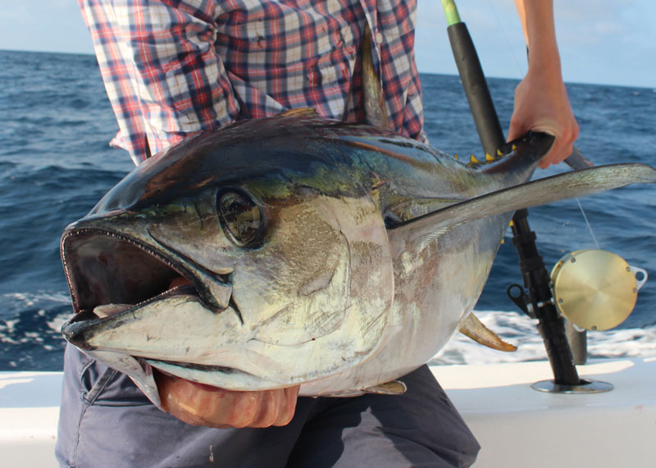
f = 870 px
Q: In terms of depth, which comes first from the camera: the black rod grip @ column 476, row 88 or point column 170, row 124?
A: Looks like point column 170, row 124.
Q: Find the distance between the gold fishing reel @ column 596, row 288 and the camera.
A: I'd estimate 1.237 m.
Q: Camera-to-point column 340, row 252 range?
A: Point column 340, row 252 sits about 0.654 m away.
Q: If I'm looking through this camera, how far away is point column 79, row 286?
A: About 0.626 m from the camera.
Q: Point column 197, row 175 — depth?
A: Estimated at 0.641 m.
Q: Based on this photo, what's the distance between the black rod grip @ column 476, row 88 and point column 340, row 252?
A: That's roughly 0.702 m.
